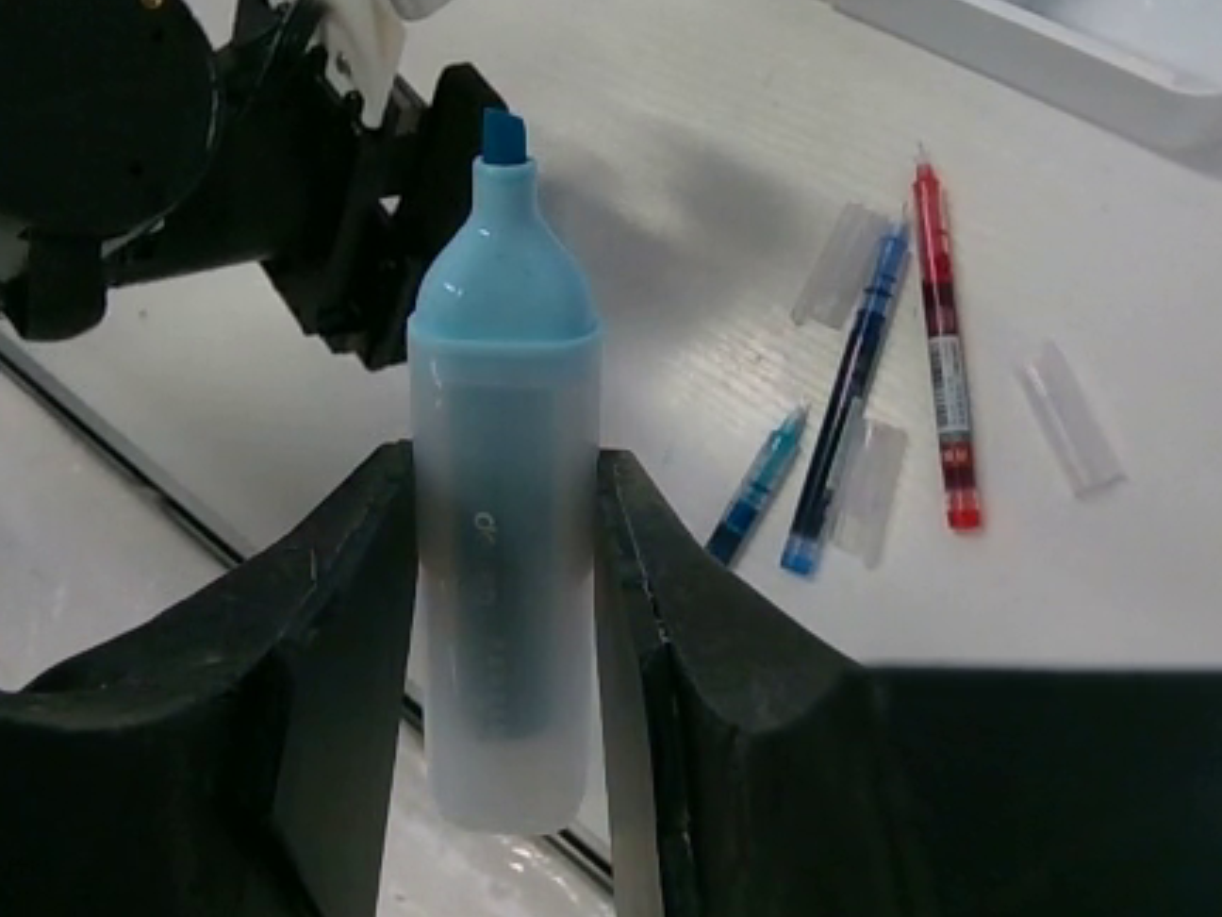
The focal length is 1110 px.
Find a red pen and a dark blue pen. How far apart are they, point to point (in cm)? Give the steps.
Red pen: pixel (929, 196), depth: about 35.4 cm
Dark blue pen: pixel (852, 383), depth: about 34.9 cm
Offset across the image: about 6.5 cm
Depth offset = 35.4 - 34.9 = 0.5 cm
Straight-line distance = sqrt(offset across the image^2 + depth offset^2) = sqrt(6.5^2 + 0.5^2) = 6.5 cm
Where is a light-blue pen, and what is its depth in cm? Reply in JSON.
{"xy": [779, 454], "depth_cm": 35.5}
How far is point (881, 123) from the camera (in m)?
0.37
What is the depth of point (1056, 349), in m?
0.33
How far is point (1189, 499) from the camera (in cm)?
31.1
